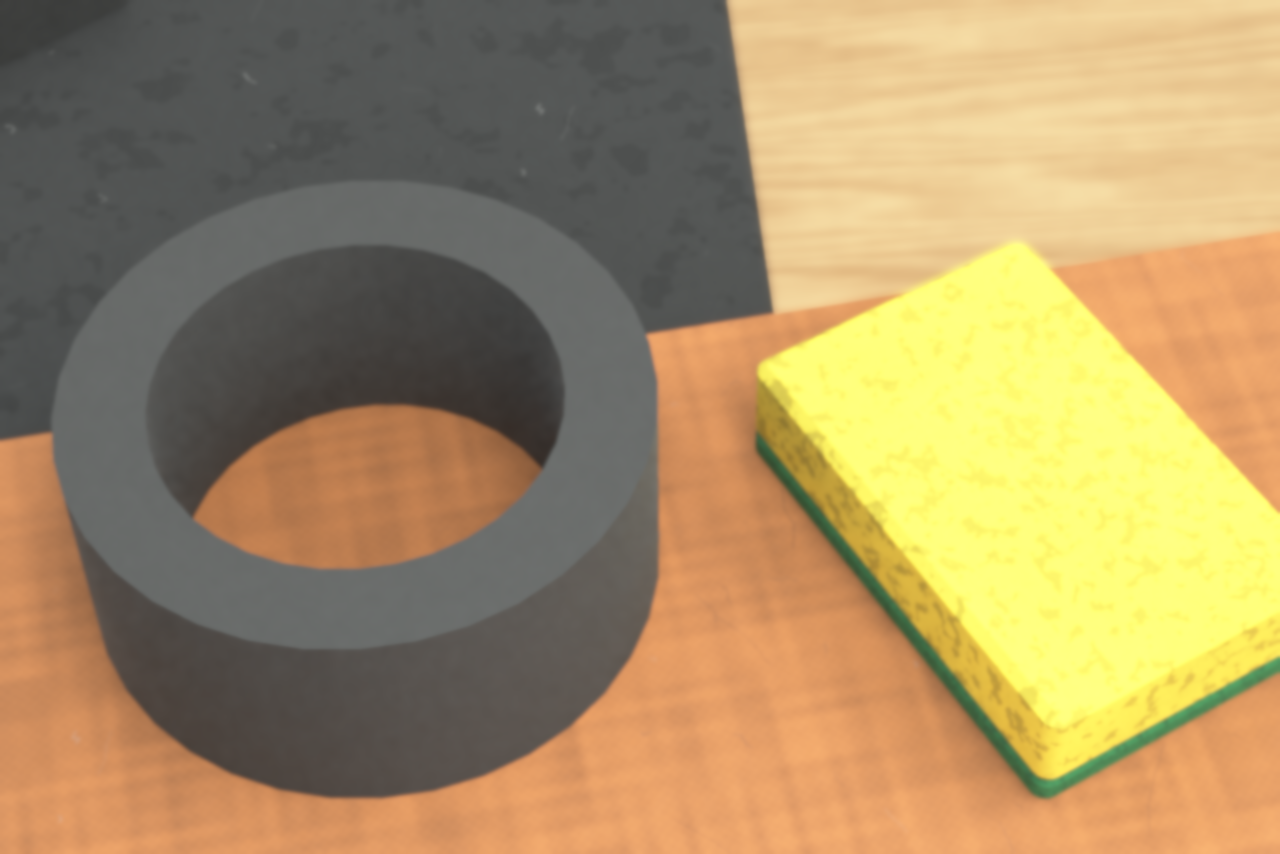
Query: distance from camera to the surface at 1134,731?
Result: Roughly 51.7 cm
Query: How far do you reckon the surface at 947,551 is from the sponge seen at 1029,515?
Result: Roughly 1.8 cm
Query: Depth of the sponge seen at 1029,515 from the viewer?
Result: Roughly 52.6 cm
